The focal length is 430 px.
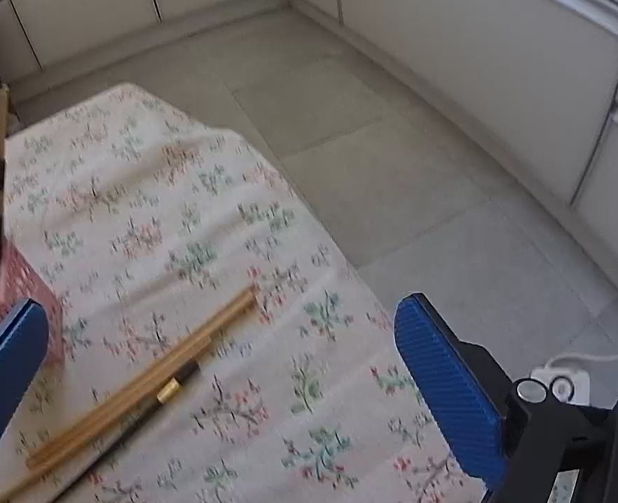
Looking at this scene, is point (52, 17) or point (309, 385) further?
point (52, 17)

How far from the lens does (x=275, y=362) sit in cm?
32.3

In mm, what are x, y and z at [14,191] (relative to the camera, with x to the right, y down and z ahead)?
(-364, -65, 445)

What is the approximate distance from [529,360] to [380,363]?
1.237ft

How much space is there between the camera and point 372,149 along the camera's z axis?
2.754 feet

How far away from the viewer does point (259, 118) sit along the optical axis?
3.048ft

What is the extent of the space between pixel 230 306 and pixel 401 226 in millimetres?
443

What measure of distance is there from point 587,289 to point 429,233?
0.303 metres

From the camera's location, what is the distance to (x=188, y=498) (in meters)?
0.260

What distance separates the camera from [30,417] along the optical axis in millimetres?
290

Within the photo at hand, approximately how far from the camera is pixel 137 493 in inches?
10.24

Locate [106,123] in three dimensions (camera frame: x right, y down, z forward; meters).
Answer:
(-0.269, -0.169, 0.513)

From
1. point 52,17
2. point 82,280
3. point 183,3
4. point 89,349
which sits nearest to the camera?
point 89,349

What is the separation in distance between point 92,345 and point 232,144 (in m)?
0.271

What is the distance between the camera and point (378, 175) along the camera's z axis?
799mm

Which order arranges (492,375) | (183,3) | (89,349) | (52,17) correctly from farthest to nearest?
(183,3)
(52,17)
(89,349)
(492,375)

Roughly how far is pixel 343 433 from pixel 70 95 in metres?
1.220

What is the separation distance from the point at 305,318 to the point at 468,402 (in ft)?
0.865

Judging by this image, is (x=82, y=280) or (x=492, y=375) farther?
(x=82, y=280)

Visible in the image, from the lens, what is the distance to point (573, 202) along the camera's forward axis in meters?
0.593

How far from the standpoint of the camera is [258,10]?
1.253 metres

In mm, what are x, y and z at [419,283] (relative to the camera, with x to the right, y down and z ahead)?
(173, 52, 659)
